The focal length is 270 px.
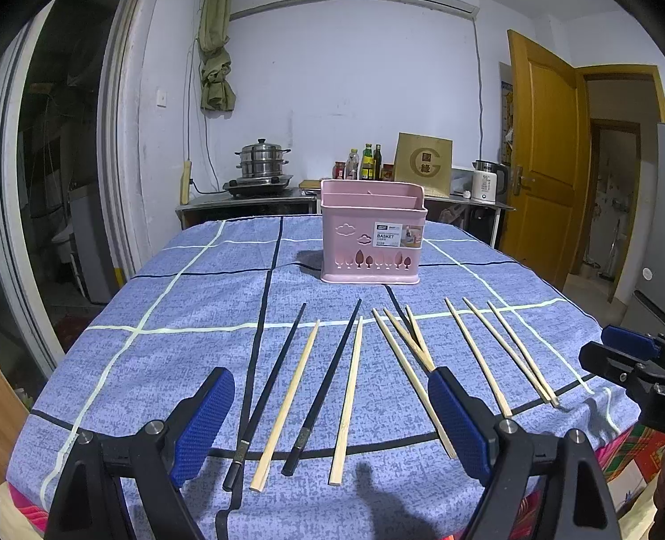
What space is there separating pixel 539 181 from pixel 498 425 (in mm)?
1881

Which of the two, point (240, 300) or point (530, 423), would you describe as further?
point (240, 300)

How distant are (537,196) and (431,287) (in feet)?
5.238

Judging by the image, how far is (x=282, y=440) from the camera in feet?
0.528

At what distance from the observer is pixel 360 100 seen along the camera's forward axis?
4.975ft

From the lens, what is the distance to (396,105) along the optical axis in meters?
1.521

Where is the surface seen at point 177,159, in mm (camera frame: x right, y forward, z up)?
(-810, 1194, 605)

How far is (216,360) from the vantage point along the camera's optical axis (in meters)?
0.233

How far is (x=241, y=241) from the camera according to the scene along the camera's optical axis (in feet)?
1.853

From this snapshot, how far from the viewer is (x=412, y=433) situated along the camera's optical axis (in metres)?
0.166

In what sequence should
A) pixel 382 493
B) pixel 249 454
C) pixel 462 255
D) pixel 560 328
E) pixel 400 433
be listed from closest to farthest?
pixel 382 493 < pixel 249 454 < pixel 400 433 < pixel 560 328 < pixel 462 255

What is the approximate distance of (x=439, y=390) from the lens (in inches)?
3.67

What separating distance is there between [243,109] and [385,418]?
1893 mm

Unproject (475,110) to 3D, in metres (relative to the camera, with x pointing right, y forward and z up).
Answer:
(0.996, 1.494, 1.147)

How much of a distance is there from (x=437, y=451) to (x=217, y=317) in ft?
0.877

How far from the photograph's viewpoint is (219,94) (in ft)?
4.477

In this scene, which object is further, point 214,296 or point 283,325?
point 214,296
